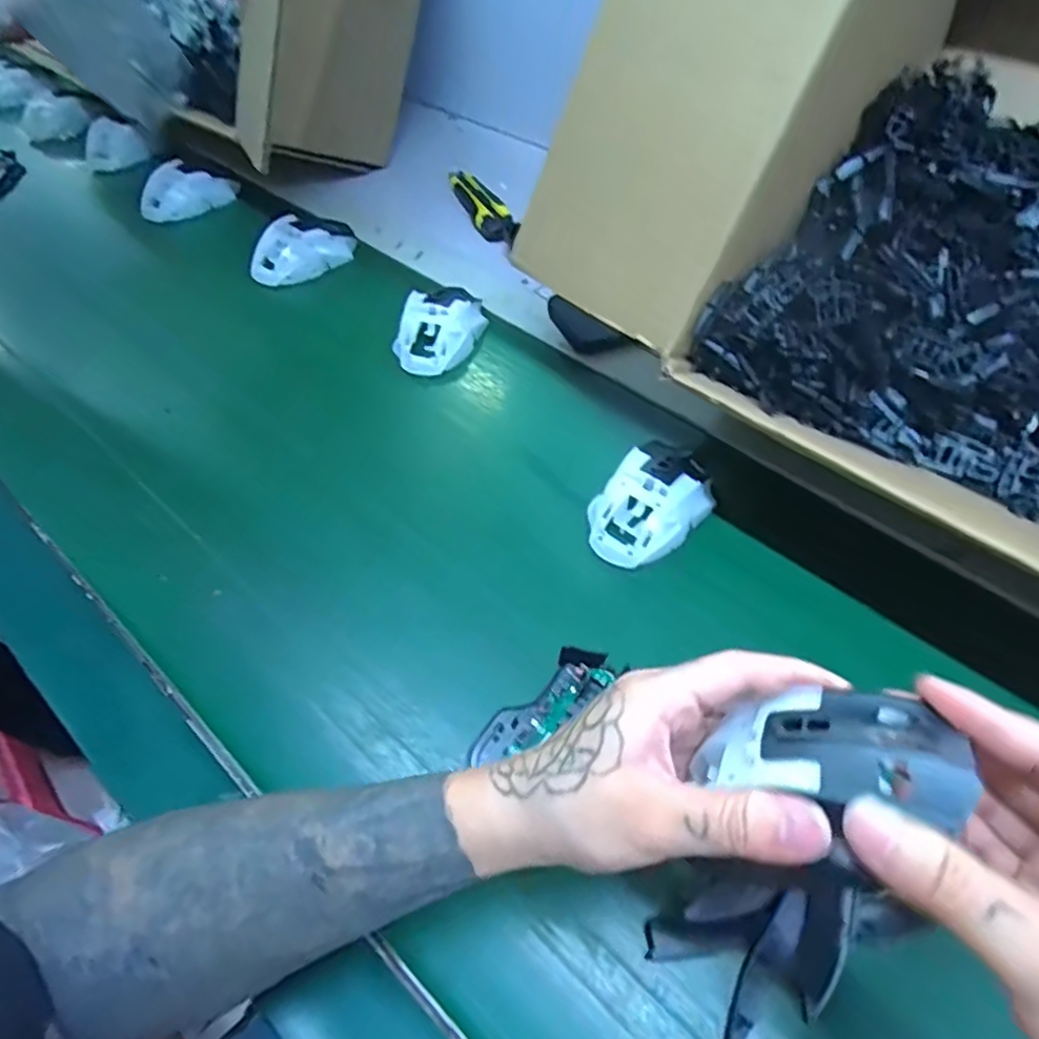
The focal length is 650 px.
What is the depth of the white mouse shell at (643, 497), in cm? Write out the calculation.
Edges: (693, 458), (598, 558)
Real span ≈ 9.7 cm
Apparent span = √((693 - 598)² + (558 - 458)²) = 138 px
Distance = focal length · real span / apparent span = 650 · 9.7 / 138 = 45.7 cm
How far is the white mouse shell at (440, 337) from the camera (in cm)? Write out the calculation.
Edges: (398, 324), (488, 324)
Real span ≈ 8.1 cm
Apparent span = 488 - 398 = 90 px
Distance = focal length · real span / apparent span = 650 · 8.1 / 90 = 58.5 cm
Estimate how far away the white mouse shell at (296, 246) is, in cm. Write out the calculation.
Edges: (253, 251), (355, 250)
Real span ≈ 10.4 cm
Apparent span = √((355 - 253)² + (251 - 250)²) = 102 px
Distance = focal length · real span / apparent span = 650 · 10.4 / 102 = 66.3 cm
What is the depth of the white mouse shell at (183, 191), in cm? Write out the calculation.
Edges: (142, 191), (239, 191)
Real span ≈ 11.1 cm
Apparent span = 239 - 142 = 97 px
Distance = focal length · real span / apparent span = 650 · 11.1 / 97 = 74.4 cm
